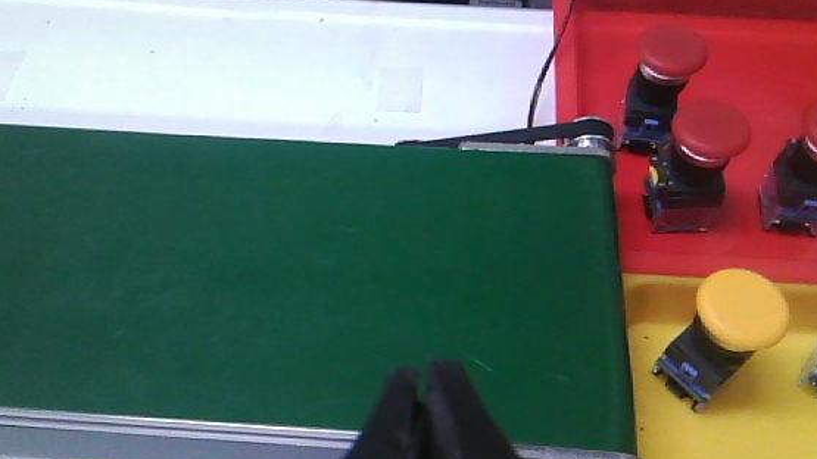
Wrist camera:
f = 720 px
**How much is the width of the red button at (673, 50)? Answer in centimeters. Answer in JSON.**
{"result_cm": 3.6}

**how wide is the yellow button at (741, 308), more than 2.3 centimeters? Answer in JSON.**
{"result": true}

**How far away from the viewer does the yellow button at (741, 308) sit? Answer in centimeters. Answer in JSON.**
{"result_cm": 30.8}

